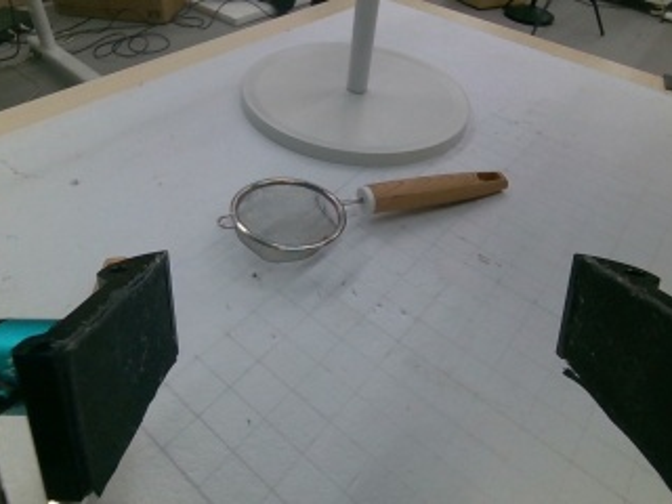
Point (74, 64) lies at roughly 1549 millimetres from the camera.
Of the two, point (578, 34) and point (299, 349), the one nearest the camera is point (299, 349).
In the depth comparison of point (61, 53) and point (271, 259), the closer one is point (271, 259).
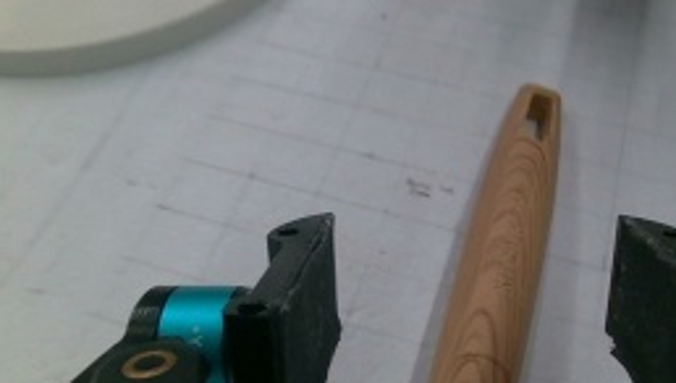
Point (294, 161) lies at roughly 201 millimetres from the camera.
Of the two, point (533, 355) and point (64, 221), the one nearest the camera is point (533, 355).
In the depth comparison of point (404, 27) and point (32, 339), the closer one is point (32, 339).
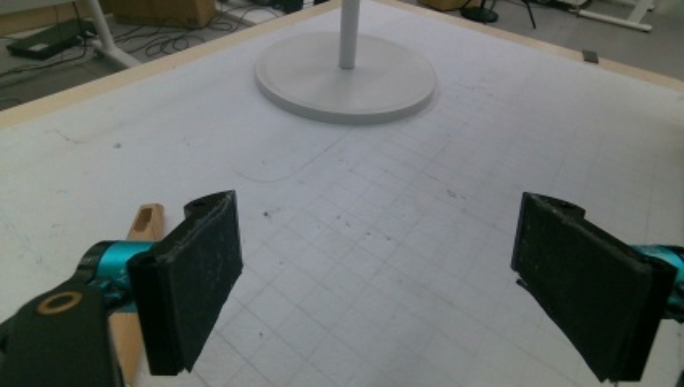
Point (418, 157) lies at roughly 314 millimetres from the camera.
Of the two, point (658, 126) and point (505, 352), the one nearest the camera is point (505, 352).
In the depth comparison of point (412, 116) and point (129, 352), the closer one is point (129, 352).
